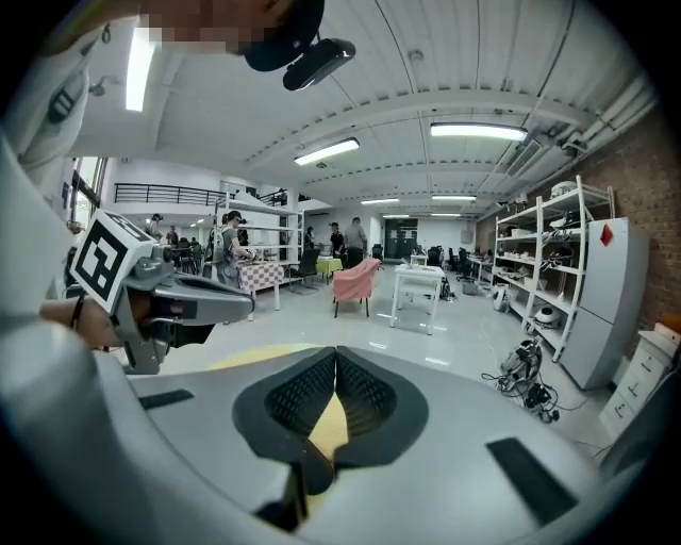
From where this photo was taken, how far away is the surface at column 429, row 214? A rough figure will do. It's about 5.2 m away.
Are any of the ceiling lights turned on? Yes, several of the ceiling lights are on.
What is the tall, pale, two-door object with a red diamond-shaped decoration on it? A refrigerator
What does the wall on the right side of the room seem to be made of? Brick
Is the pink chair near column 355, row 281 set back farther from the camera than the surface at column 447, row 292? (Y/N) N.
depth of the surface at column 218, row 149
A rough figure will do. About 2.2 m from the camera.
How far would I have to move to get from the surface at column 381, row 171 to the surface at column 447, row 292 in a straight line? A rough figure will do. Around 3.1 m, point to point.
